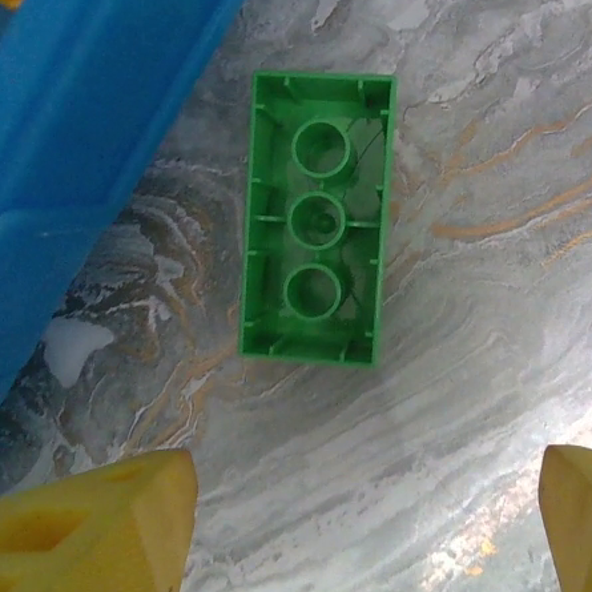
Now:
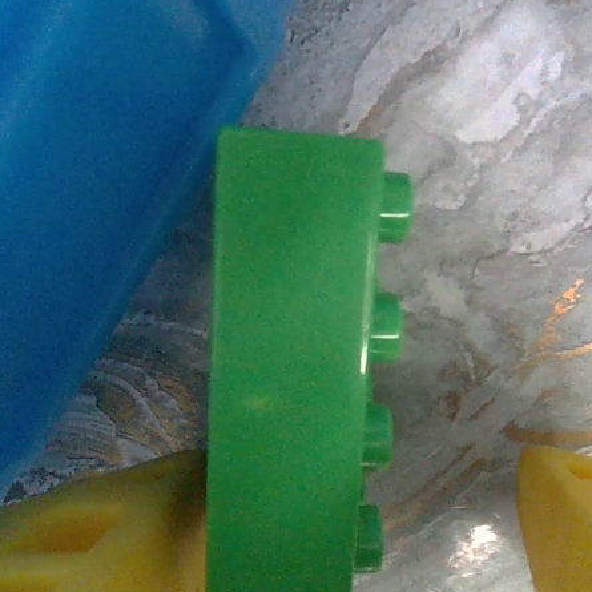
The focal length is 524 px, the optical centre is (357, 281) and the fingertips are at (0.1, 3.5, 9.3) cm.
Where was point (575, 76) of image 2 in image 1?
out of view
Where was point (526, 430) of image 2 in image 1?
[446, 228]
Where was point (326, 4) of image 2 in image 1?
out of view
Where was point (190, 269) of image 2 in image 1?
[210, 126]
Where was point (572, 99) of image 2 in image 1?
out of view
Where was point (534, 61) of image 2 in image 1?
out of view
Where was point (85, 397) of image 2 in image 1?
[131, 225]
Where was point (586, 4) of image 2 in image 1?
out of view
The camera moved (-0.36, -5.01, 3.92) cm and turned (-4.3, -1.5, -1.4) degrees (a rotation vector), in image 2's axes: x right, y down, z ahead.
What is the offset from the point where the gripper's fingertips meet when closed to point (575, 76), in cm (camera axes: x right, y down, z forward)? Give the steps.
Same point in image 1: out of view, so can't triangulate
Estimated depth ≈ 8.4 cm
Right of the camera = (x − centre x) × depth ÷ focal length = (575 − 357) × 8.4 ÷ 524 = 3.5 cm
Down from the camera = (y − centre y) × depth ÷ focal length = (76 − 281) × 8.4 ÷ 524 = -3.3 cm
Offset = (right, down, depth) − fingertips = (3.5, -3.3, 8.4) − (0.1, 3.5, 9.3) = (3.4, -6.8, -0.9) cm
Between the fingers? no
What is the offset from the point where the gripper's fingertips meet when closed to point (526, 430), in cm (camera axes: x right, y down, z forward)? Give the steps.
Same point in image 1: (446, 228)
Lens distortion: small
With the camera's turn undone = (446, 228) rotated by (4.3, 1.5, 1.4) degrees = (463, 190)
Parallax in y = 190 − 430 = -240 px
Pixels from centre = 190 − 281 = -91 px
Depth = (focal length × move down − pixels from centre × move ahead) ÷ parallax = (524 × (-5.01) − (-91) × 3.92) ÷ (-240) = (-2625.24 − (-356.72)) ÷ (-240) = -2268.52 ÷ (-240) = 9.5 cm
Right of the camera = (x − centre x) × depth ÷ focal length = (526 − 357) × 9.5 ÷ 524 = 3.1 cm
Down from the camera = (y − centre y) × depth ÷ focal length = (430 − 281) × 9.5 ÷ 524 = 2.7 cm
Offset = (right, down, depth) − fingertips = (3.1, 2.7, 9.5) − (0.1, 3.5, 9.3) = (3.0, -0.8, 0.2) cm
Between the fingers? maybe
